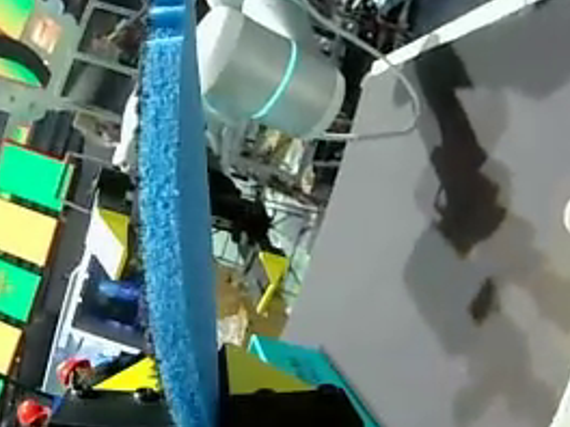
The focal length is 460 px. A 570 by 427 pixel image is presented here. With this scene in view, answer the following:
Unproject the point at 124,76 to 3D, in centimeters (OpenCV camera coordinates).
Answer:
(-85.5, -73.4, 226.7)

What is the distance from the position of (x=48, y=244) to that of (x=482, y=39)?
21.548ft

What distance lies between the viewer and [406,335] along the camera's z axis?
0.614m

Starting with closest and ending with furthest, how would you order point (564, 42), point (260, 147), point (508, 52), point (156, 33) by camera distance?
1. point (156, 33)
2. point (564, 42)
3. point (508, 52)
4. point (260, 147)

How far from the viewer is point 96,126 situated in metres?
2.336

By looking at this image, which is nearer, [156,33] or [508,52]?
[156,33]

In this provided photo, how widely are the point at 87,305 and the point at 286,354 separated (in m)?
5.999

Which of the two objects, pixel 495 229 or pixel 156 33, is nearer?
pixel 156 33

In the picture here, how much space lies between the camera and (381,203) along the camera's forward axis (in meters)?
0.834

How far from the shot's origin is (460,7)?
6.756 ft

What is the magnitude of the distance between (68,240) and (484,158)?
660.6 cm

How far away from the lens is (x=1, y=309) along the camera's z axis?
19.095 ft

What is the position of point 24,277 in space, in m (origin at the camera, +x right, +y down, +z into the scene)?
(-3.811, 1.012, 5.956)

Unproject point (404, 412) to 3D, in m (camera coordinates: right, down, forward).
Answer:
(0.162, 0.262, 0.548)

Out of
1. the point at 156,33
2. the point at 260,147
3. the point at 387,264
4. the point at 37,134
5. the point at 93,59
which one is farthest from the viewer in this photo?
the point at 37,134

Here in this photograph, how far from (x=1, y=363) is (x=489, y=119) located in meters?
7.251

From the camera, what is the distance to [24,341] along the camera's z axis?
5919 millimetres

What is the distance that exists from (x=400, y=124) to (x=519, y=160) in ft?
1.243

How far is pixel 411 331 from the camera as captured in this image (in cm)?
60.9

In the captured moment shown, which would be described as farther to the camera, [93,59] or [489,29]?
[93,59]

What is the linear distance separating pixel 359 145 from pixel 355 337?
45.4cm

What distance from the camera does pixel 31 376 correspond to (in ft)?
19.472

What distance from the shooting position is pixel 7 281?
5872 millimetres
